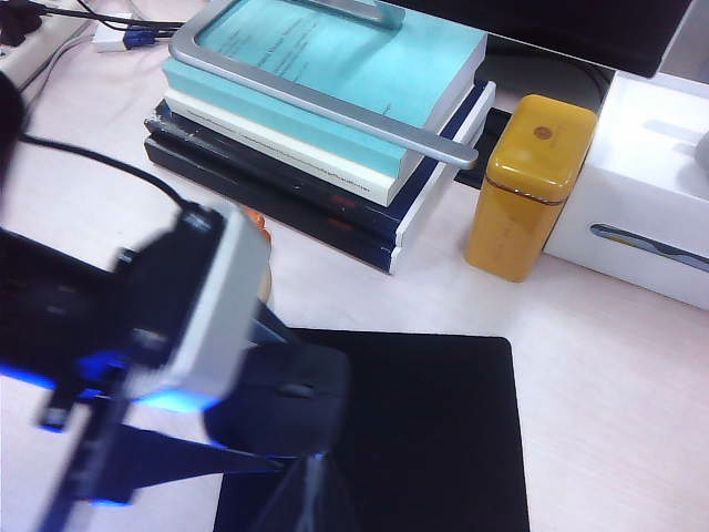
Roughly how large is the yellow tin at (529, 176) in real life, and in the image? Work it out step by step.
True size ≈ 15.2 cm
Endpoints: (490, 271), (560, 102)
Size in pixels = √((560 - 490)² + (271 - 102)²) = 183 px
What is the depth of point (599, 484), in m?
0.370
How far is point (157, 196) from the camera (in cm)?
52.3
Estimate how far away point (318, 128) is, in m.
0.434
